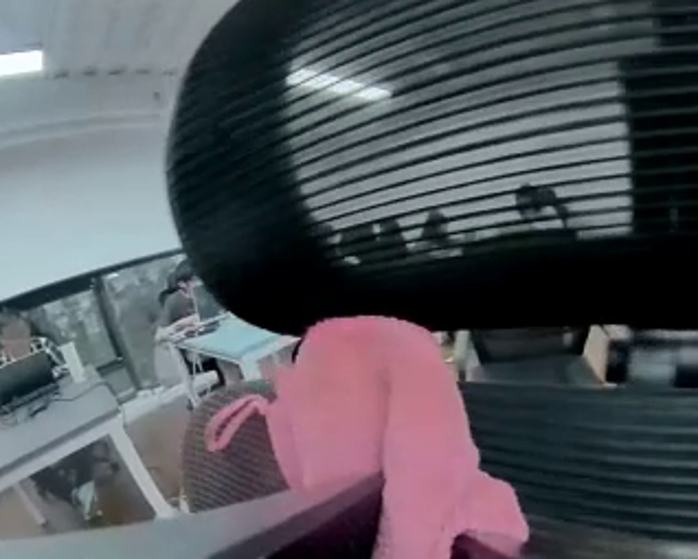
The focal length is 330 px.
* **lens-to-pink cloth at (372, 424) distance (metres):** 0.10
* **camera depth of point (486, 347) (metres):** 1.29
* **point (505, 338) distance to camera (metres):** 1.25
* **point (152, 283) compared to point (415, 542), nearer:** point (415, 542)
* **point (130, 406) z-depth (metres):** 2.72
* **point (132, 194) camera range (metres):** 2.90
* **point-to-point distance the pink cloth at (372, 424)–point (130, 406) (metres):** 3.50
